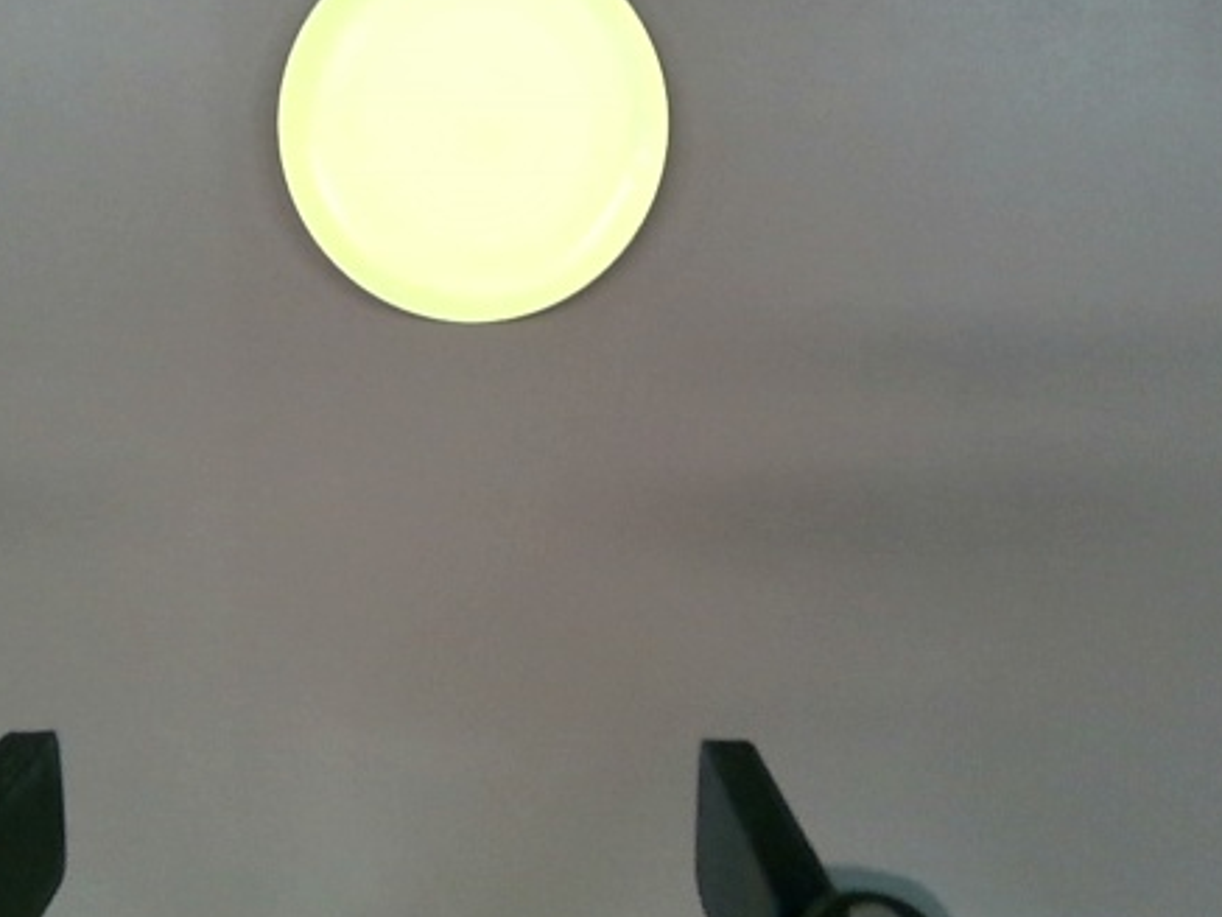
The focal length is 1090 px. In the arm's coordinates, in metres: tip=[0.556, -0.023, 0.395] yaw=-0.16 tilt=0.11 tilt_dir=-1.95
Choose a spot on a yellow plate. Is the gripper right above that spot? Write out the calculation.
Yellow plate: at (471, 118)
Spot straight below the gripper: (451, 318)
Gap right in the picture ≈ 0.011 m
Gap up in the picture ≈ 0.096 m
Picture right, in the arm's axes = (cos(yaw), sin(yaw)) = (cos(-0.16), sin(-0.16)) = (0.987, -0.159)
Picture up, in the arm's axes = (-sin(yaw), cos(yaw)) = (0.159, 0.987)
Move = gap right × picture right + gap up × picture up = 0.011 × (0.987, -0.159) + 0.096 × (0.159, 0.987) = (0.026, 0.093) m
Goal = tip + move = (0.556, -0.023) + (0.026, 0.093) = (0.582, 0.070) m
Distance to move = √(0.026² + 0.093²) = 0.097 m
Lined up (within 0.02 m)? 0.097 ≥ 0.02, so no
